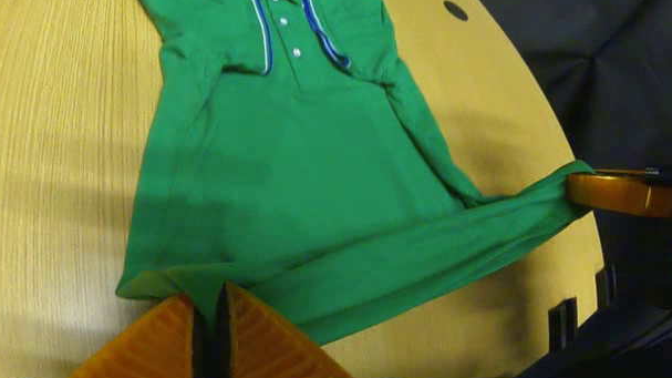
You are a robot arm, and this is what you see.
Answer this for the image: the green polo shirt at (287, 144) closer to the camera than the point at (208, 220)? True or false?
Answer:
False
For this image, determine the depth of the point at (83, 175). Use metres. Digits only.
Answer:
0.180
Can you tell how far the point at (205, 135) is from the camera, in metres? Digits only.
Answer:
0.203
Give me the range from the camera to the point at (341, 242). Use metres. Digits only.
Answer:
0.221
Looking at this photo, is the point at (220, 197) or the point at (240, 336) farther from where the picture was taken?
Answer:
point at (220, 197)
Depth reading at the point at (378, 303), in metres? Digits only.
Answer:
0.206
